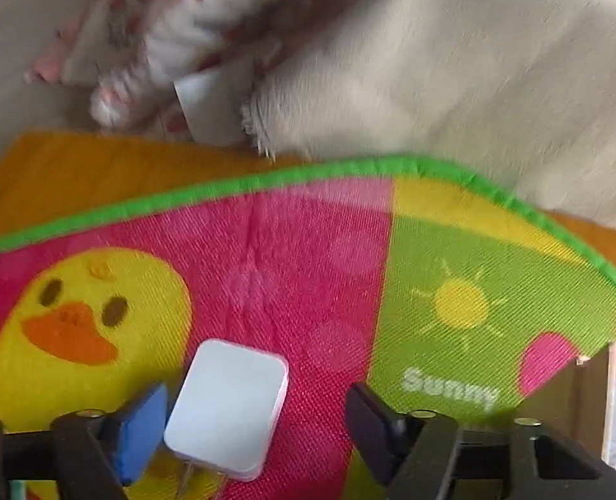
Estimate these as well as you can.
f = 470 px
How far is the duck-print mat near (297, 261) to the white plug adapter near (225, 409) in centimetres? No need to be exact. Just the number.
8
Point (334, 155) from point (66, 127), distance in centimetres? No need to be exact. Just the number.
28
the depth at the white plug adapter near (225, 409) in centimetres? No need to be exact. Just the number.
15
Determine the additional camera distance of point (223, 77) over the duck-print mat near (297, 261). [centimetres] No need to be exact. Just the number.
6
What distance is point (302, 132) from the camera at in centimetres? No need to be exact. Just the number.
23
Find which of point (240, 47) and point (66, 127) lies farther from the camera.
point (66, 127)
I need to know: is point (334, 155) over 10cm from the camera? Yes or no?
Yes.
